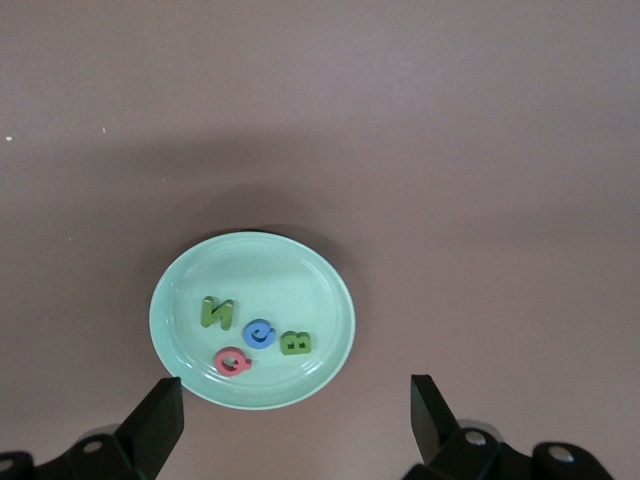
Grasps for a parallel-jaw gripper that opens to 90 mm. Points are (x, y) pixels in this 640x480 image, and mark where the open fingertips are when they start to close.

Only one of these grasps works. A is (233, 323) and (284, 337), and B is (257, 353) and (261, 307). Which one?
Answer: B

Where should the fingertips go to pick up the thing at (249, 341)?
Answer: [[257, 305], [261, 355]]

